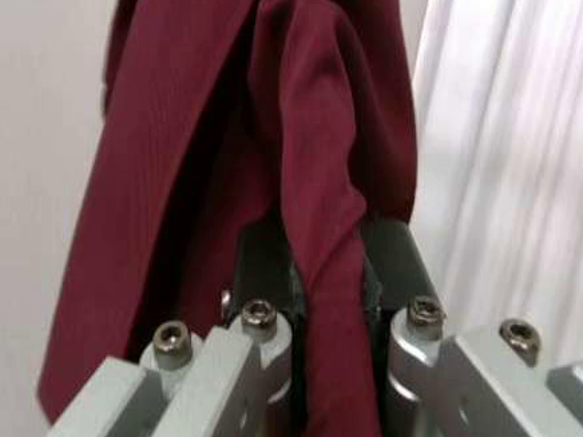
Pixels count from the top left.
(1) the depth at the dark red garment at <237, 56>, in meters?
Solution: The dark red garment at <237, 56> lies at roughly 0.136 m from the camera.
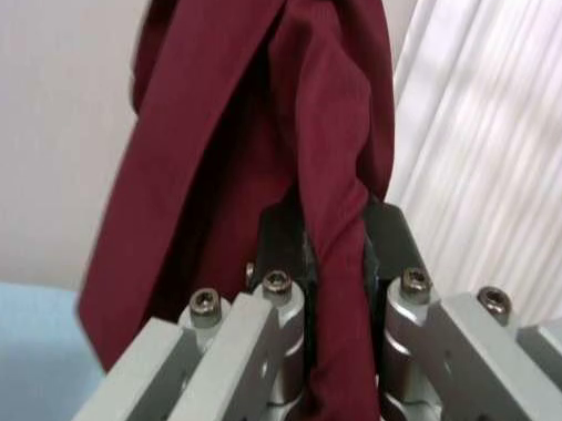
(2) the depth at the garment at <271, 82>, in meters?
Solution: The garment at <271, 82> lies at roughly 0.132 m from the camera.
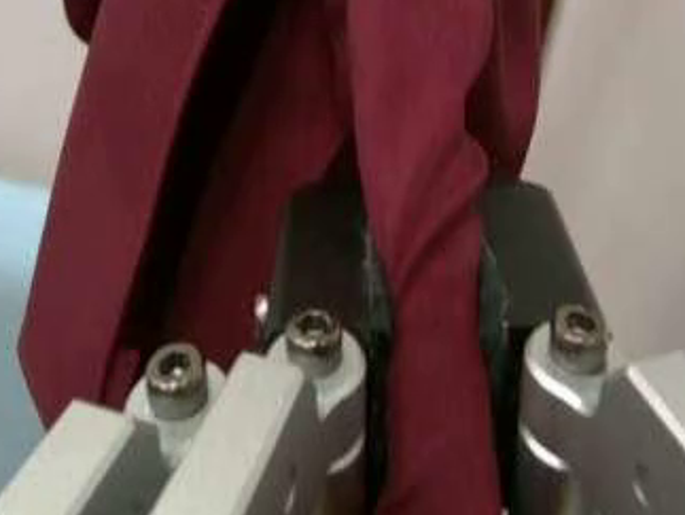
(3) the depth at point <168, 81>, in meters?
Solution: Point <168, 81> lies at roughly 0.141 m from the camera.
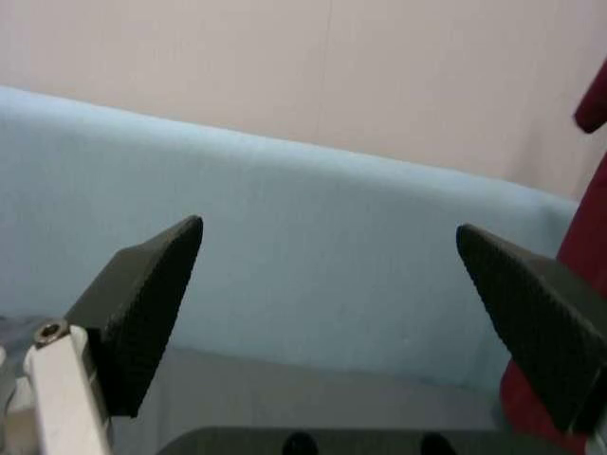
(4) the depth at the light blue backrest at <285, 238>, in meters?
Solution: The light blue backrest at <285, 238> lies at roughly 0.385 m from the camera.
